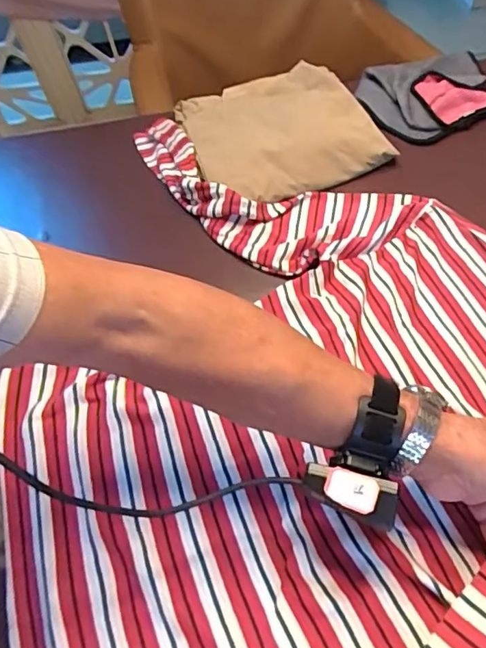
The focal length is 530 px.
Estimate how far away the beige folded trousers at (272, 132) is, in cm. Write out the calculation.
Edge pixels: (199, 168), (368, 113)
Real span: about 24.7 cm
Apparent span = sqrt((368 - 199)^2 + (168 - 113)^2) = 178 px
Depth = focal length * real span / apparent span = 530 * 24.7 / 178 = 73.5 cm
